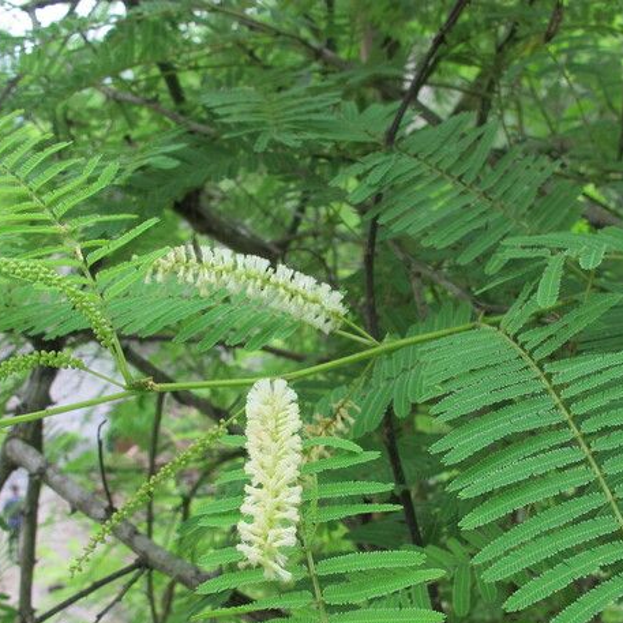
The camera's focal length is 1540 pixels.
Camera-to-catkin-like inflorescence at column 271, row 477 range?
The distance between the lens and the catkin-like inflorescence at column 271, row 477 is 47.6 cm.

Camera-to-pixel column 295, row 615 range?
The distance between the lens and pixel column 295, row 615 is 48.9 cm.

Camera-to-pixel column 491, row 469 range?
The distance between the lens and pixel column 491, row 469 is 51.3 cm.

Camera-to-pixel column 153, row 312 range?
The distance between the lens and pixel column 153, row 312 is 62.0 cm.

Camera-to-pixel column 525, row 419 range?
The distance between the lens and pixel column 525, row 419 is 53.1 cm.

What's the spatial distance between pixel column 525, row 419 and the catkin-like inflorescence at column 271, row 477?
A string stretched from pixel column 525, row 419 to the catkin-like inflorescence at column 271, row 477 would measure 10.2 cm.

